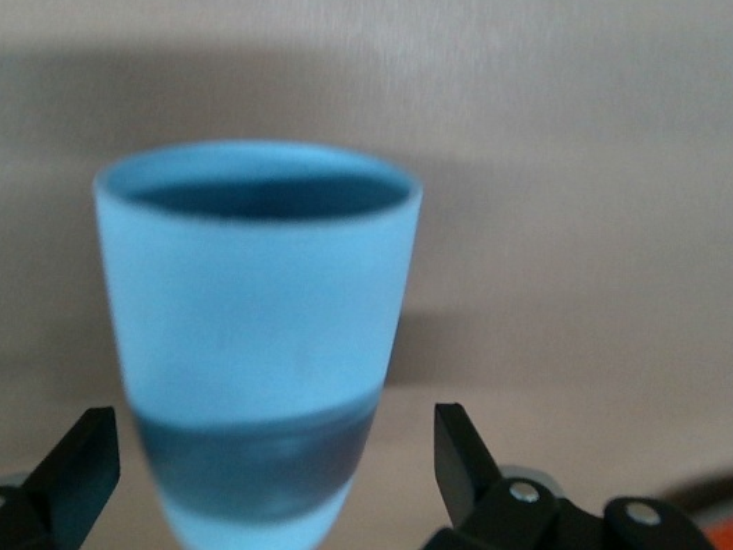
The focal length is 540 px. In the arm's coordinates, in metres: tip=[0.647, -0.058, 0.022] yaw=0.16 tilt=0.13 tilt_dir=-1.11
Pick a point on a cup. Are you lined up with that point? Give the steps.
Cup: pixel (258, 256)
Going straight down, the gripper lands at: (276, 414)
Offset right in the picture ≈ -0.001 m
Offset up in the picture ≈ 0.066 m
Picture right, in the arm's axes = (cos(yaw), sin(yaw)) = (cos(0.16), sin(0.16)) = (0.987, 0.159)
Picture up, in the arm's axes = (-sin(yaw), cos(yaw)) = (-0.159, 0.987)
Move = offset right × picture right + offset up × picture up = -0.001 × (0.987, 0.159) + 0.066 × (-0.159, 0.987) = (-0.011, 0.065) m
Goal = tip + move = (0.647, -0.058) + (-0.011, 0.065) = (0.636, 0.007) m
Length of the move = √((-0.011)² + 0.065²) = 0.066 m
Lined up (within 0.02 m)? 0.066 ≥ 0.02, so no
